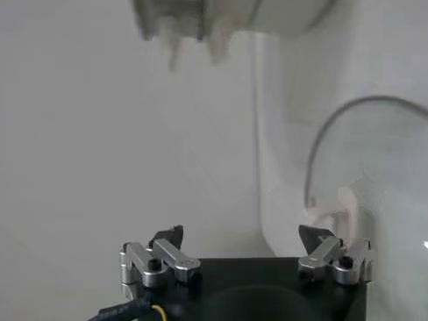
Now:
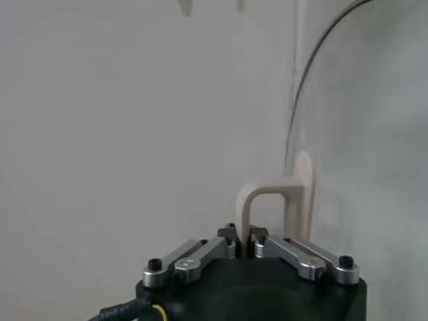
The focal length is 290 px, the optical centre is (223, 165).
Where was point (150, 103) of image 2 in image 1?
[126, 130]
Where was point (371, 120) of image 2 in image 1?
[322, 147]
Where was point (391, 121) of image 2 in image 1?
[336, 150]
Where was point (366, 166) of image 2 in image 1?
[321, 182]
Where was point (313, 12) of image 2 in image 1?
[268, 50]
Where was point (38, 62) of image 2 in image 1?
[11, 99]
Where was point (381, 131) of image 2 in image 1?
[330, 156]
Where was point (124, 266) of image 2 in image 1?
[110, 286]
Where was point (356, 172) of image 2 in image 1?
[314, 186]
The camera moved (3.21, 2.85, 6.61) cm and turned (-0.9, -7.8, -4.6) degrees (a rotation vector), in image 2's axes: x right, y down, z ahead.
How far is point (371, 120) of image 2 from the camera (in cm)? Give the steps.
In image 1: (322, 147)
Lens distortion: small
With the camera's turn undone = (322, 147) rotated by (0.9, 7.8, 4.6) degrees = (370, 151)
Disparity in y = 151 − 120 = 31 px
Pixels from centre = 151 − 165 = -14 px
Depth = (focal length × move down − pixels from centre × move ahead) / disparity = (290 × 2.85 − (-14) × 6.61) / 31 = (826.5 − (-92.54)) / 31 = 919.04 / 31 = 29.6 cm
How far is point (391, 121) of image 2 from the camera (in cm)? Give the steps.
In image 1: (336, 150)
Lens distortion: small
With the camera's turn undone = (336, 150) rotated by (0.9, 7.8, 4.6) degrees = (386, 156)
Disparity in y = 156 − 121 = 35 px
Pixels from centre = 156 − 165 = -9 px
Depth = (focal length × move down − pixels from centre × move ahead) / disparity = (290 × 2.85 − (-9) × 6.61) / 35 = (826.5 − (-59.49)) / 35 = 885.99 / 35 = 25.3 cm
